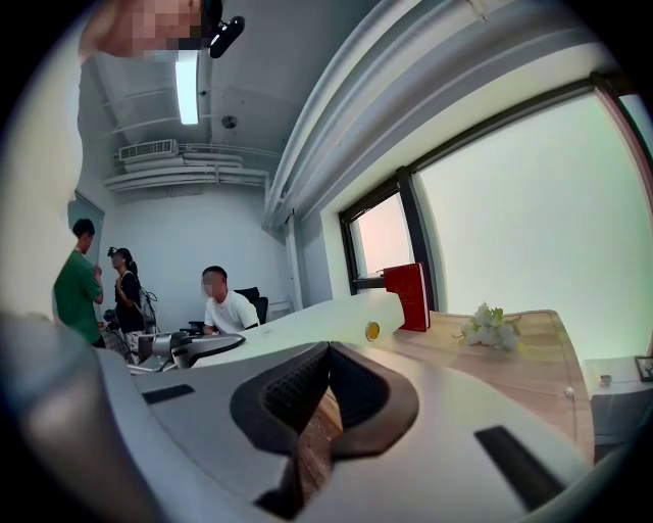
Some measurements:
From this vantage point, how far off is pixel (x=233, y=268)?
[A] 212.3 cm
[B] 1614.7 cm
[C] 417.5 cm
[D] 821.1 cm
A
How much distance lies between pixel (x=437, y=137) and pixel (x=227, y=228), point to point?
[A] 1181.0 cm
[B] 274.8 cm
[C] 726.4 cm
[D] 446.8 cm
B
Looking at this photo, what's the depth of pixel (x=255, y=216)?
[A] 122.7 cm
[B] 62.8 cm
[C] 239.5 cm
C
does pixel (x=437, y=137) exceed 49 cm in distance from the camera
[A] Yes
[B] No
A
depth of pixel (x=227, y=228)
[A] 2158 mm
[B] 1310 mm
A
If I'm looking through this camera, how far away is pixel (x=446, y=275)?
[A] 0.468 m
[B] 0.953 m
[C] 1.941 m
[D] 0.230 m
B
